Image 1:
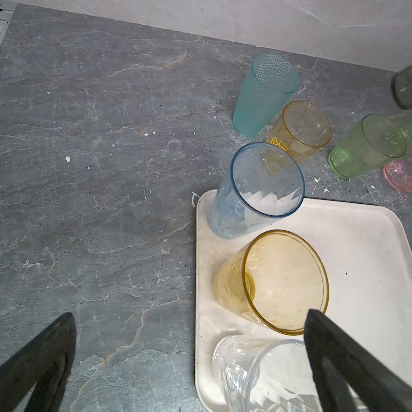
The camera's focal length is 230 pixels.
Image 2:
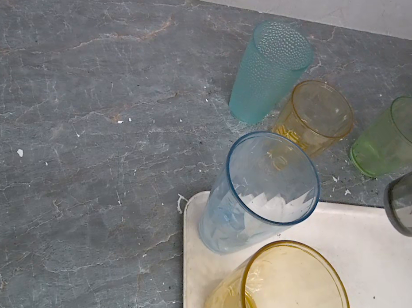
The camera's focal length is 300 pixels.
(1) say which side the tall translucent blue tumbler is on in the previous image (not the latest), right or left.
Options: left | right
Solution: right
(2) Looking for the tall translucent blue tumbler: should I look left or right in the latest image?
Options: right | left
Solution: right
